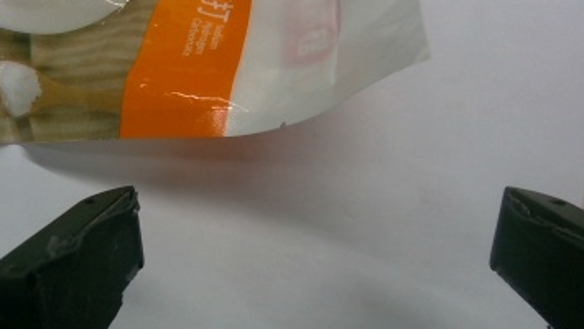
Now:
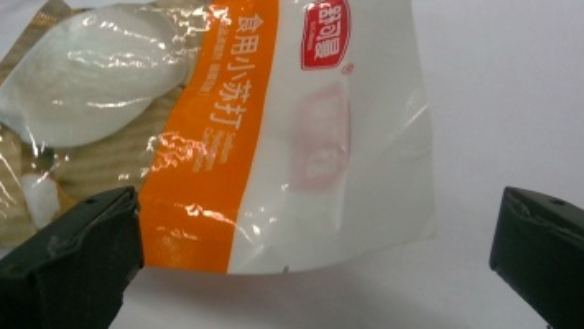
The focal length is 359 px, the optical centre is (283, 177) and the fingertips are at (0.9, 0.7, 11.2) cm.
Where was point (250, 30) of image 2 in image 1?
out of view
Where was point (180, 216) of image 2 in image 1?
[171, 94]
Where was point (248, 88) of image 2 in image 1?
out of view
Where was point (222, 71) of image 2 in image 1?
out of view
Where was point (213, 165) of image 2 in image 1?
[203, 50]
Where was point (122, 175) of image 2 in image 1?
[108, 60]
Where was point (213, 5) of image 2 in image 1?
out of view
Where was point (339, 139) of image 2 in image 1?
[329, 21]
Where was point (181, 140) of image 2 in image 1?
[169, 28]
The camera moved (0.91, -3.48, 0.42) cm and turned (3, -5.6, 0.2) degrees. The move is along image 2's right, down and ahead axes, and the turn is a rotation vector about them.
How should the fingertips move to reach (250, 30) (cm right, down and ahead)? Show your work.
Same point in image 1: out of view, so can't triangulate
Depth by eye ≈ 16.9 cm
Right of the camera = (x − centre x) × depth / focal length = (250 − 283) × 16.9 / 359 = -1.6 cm
Down from the camera = (y − centre y) × depth / focal length = (30 − 177) × 16.9 / 359 = -6.9 cm
Offset = (right, down, depth) − fingertips = (-1.6, -6.9, 16.9) − (0.9, 0.7, 11.2) = (-2.5, -7.6, 5.7) cm
Is that point where the fingertips would close? no
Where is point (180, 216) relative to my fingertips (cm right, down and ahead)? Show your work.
Same point in image 1: (171, 94)
Lens distortion: small
Without the rotation = (171, 94) rotated by (-3, 5.6, -0.2) degrees = (209, 116)
Parallax in y = 116 − 216 = -100 px
Pixels from centre = 116 − 177 = -61 px
Depth = (focal length × move down − pixels from centre × move ahead) / parallax = (359 × (-3.48) − (-61) × 0.42) / (-100) = (-1249.32 − (-25.62)) / (-100) = -1223.7 / (-100) = 12.2 cm
Right of the camera = (x − centre x) × depth / focal length = (180 − 283) × 12.2 / 359 = -3.5 cm
Down from the camera = (y − centre y) × depth / focal length = (216 − 177) × 12.2 / 359 = 1.3 cm
Offset = (right, down, depth) − fingertips = (-3.5, 1.3, 12.2) − (0.9, 0.7, 11.2) = (-4.4, 0.6, 1.0) cm
Is that point where the fingertips would close? maybe
